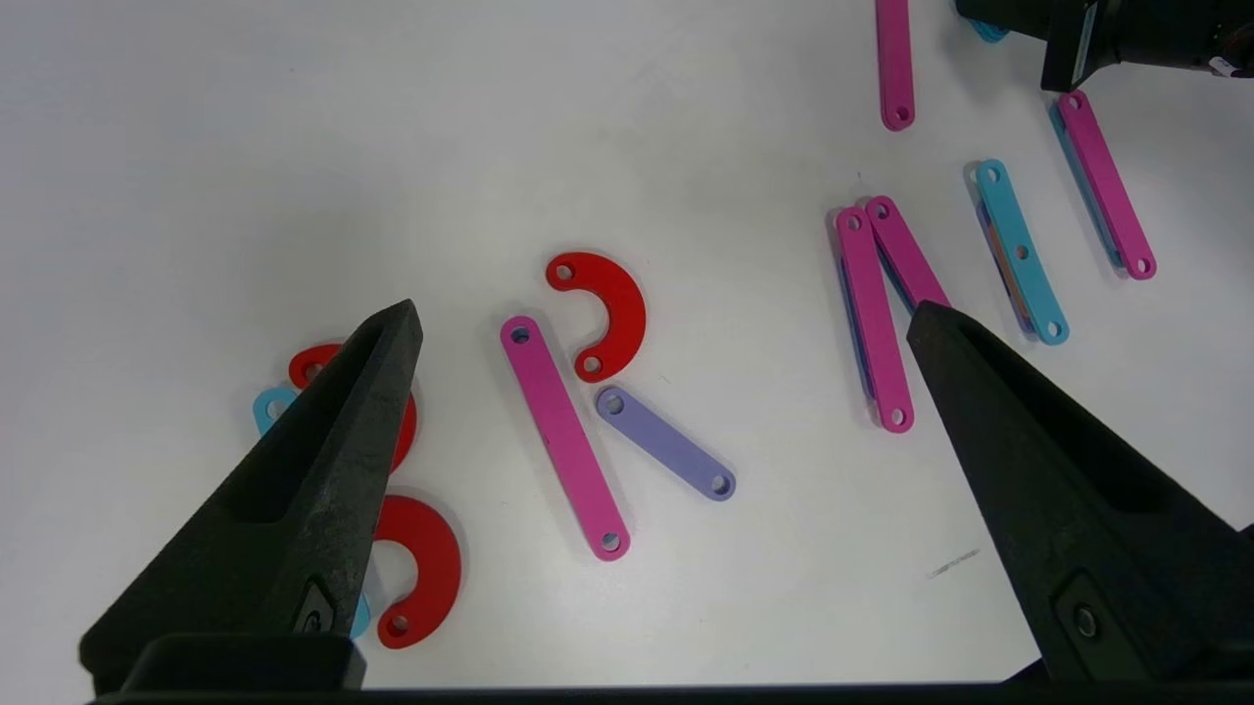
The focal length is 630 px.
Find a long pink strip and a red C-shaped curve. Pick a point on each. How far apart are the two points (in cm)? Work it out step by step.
Long pink strip: at (886, 370), depth ≈ 35.1 cm
Red C-shaped curve: at (581, 270), depth ≈ 33.2 cm
Offset in the image plane ≈ 17.7 cm
Depth offset = 35.1 − 33.2 = 1.9 cm
Total distance = √(offset in the image plane² + depth offset²) = √(17.7² + 1.9²) = 17.8 cm
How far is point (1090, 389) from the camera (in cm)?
39.1
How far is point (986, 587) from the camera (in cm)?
36.3
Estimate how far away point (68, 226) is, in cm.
29.2
